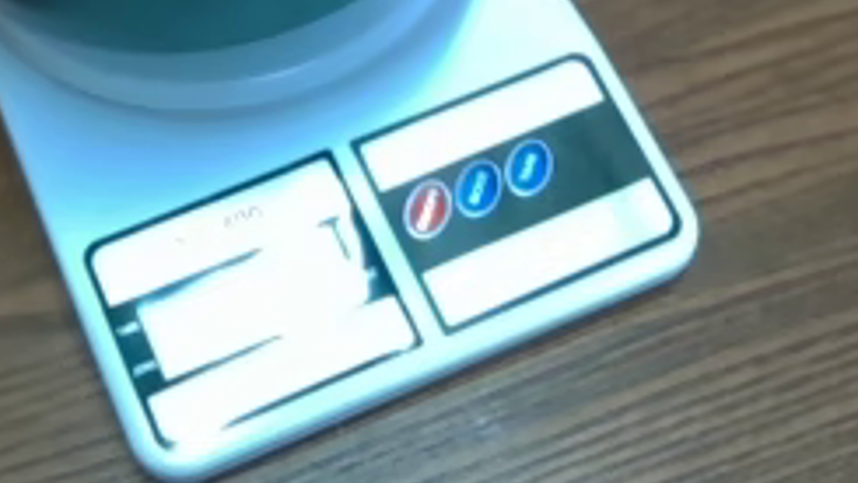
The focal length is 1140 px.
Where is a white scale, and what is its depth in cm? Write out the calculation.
Pixel: (351, 197)
Opposite edges: (51, 238), (578, 18)
Size in the image = √((578 − 51)² + (238 − 18)²) = 571 px
True size ≈ 15.0 cm
Distance = focal length × true size / size in the image = 1140 × 15.0 / 571 = 29.9 cm
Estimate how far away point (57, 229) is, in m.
0.286
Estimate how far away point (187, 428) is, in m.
0.269
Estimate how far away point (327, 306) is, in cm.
27.9
